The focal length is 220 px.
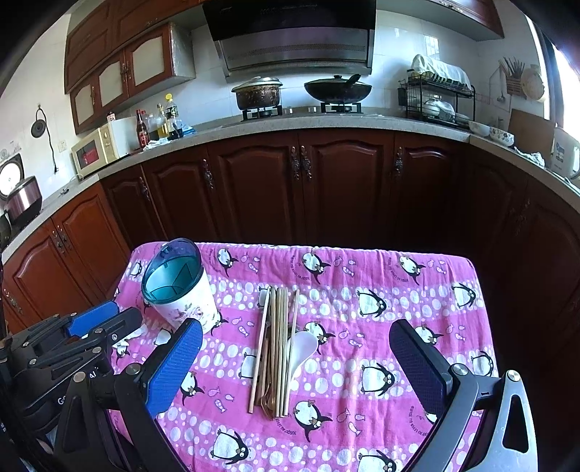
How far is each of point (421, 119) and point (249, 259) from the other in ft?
4.062

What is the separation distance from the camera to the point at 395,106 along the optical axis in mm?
1081

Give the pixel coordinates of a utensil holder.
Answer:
[179,289]

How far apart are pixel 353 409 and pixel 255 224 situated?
95.3 cm

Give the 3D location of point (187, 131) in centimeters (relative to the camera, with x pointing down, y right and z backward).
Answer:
(-74.6, -61.7, -106.4)

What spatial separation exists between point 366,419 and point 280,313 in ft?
0.745

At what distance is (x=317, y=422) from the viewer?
0.238 metres

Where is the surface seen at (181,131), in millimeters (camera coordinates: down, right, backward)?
(-706, -616, -990)

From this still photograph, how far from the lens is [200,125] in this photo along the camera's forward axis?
1.225 m

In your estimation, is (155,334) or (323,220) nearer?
(155,334)

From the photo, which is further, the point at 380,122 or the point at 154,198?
the point at 154,198

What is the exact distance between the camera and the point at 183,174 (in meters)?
0.921

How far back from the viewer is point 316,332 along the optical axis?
35.9 cm

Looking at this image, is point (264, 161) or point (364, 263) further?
point (264, 161)

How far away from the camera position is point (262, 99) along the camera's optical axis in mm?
850

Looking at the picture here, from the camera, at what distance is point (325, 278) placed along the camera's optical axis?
0.421m

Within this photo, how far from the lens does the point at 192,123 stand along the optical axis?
1.230m

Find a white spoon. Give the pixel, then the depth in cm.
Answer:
(303, 349), 33.2 cm

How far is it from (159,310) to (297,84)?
1389mm
